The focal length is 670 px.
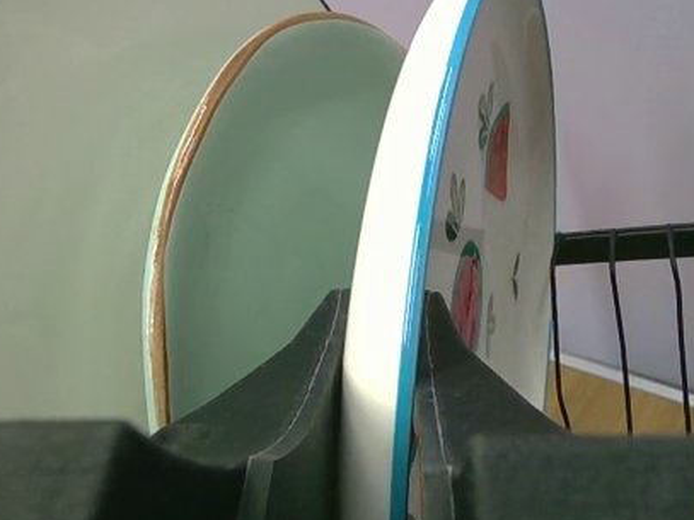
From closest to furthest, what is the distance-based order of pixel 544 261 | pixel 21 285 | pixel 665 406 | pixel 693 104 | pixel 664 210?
1. pixel 21 285
2. pixel 544 261
3. pixel 693 104
4. pixel 664 210
5. pixel 665 406

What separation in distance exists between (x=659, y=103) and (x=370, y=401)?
14.20 inches

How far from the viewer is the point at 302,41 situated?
0.17 metres

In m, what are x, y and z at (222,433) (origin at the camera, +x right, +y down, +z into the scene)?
(-0.013, 0.019, 0.076)

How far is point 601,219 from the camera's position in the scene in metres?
0.47

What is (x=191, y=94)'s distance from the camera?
0.17 m

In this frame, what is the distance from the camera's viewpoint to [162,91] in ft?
0.55

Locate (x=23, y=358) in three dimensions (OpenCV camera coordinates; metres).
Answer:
(-0.061, 0.018, 0.133)

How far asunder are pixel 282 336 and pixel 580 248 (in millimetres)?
167

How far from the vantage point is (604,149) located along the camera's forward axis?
43.2cm

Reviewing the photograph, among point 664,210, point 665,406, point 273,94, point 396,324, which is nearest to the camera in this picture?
point 396,324

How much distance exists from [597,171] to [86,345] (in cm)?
38.8

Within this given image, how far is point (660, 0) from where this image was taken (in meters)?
0.34

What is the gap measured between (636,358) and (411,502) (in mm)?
481

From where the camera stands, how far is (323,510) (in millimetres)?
90

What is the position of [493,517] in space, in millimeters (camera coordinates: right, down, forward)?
(7, 12, 31)

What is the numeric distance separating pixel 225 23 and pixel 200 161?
0.07m

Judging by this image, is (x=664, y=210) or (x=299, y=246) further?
(x=664, y=210)

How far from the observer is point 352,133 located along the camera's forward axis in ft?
0.63

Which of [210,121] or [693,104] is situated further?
[693,104]

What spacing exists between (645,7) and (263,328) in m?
0.31

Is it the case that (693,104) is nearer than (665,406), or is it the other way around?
(693,104)

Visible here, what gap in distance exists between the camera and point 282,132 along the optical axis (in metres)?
0.17
